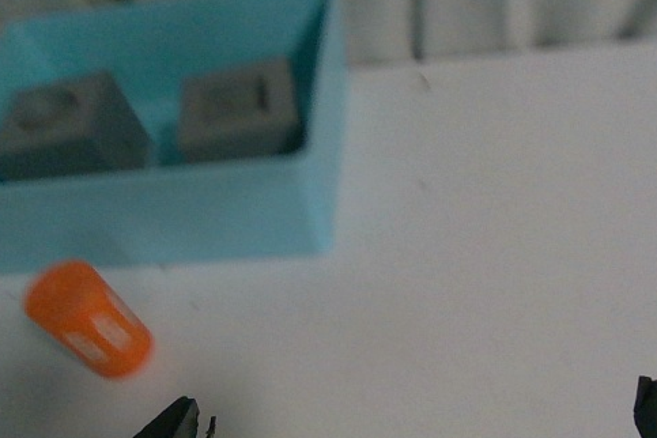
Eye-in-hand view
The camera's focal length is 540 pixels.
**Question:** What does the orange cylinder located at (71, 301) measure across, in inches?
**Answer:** Around 1.7 inches.

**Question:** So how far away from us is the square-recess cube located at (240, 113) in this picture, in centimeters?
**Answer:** Around 42.1 centimeters.

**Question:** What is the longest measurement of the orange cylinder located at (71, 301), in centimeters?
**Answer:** Around 8.9 centimeters.

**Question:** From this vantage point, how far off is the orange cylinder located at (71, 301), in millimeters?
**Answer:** Around 322 millimeters.

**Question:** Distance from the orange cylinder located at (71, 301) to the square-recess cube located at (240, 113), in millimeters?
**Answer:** Around 191 millimeters.

